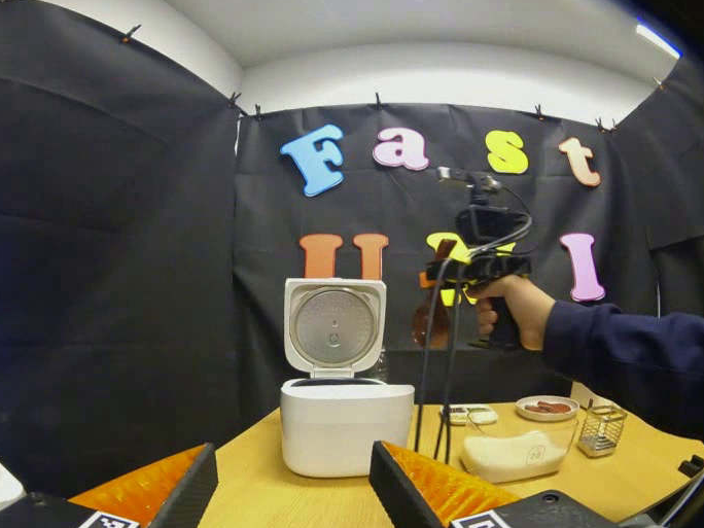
[INFO] viewer distance to point [289, 374]: 1.1 m
[INFO] distance from camera to point [395, 159]: 1.3 m
[INFO] farther item, point [226, 132] vs point [286, 55]: point [286, 55]
